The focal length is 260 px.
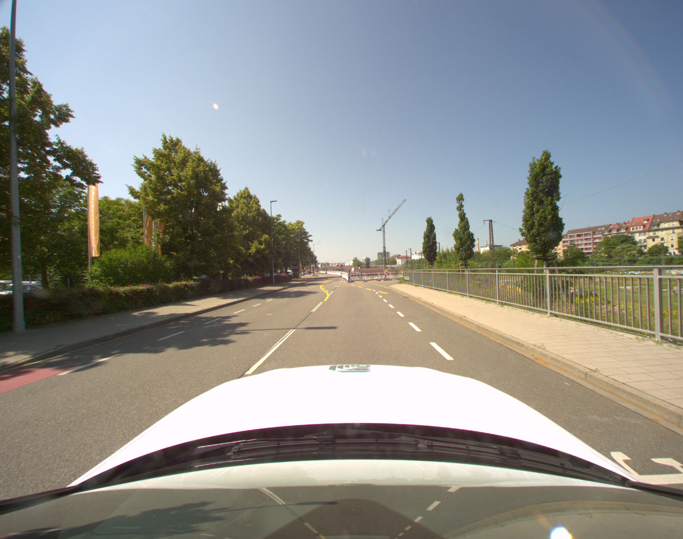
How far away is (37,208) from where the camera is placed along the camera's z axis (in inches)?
339

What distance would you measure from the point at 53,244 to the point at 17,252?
0.97 meters

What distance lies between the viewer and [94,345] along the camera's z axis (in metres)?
6.16

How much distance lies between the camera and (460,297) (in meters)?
11.6

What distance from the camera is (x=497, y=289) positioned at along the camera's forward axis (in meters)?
9.36

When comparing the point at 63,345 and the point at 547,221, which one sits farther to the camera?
the point at 547,221

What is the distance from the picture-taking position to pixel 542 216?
9346 mm

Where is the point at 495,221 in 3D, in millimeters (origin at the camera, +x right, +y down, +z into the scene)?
(27329, -8402, 46858)

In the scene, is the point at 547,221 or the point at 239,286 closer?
the point at 547,221

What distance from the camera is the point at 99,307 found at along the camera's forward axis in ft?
30.9

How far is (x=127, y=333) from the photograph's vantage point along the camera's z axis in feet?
23.4

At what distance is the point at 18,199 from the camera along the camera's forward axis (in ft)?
23.1

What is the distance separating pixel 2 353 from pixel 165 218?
517 inches

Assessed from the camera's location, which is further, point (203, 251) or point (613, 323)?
point (203, 251)

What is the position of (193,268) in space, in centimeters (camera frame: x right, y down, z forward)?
(-1018, 0, 1704)

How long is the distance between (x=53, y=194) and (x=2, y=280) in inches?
131

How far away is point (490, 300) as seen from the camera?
10760 millimetres

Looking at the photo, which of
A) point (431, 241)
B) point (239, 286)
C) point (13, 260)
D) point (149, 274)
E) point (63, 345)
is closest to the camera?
point (63, 345)

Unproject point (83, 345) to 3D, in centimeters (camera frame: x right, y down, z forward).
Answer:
(-614, 179, 597)

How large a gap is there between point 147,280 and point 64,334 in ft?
26.3

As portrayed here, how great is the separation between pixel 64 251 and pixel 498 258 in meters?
54.5

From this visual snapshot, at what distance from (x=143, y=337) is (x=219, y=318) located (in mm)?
2473

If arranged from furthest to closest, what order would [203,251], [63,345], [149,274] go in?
[203,251] → [149,274] → [63,345]
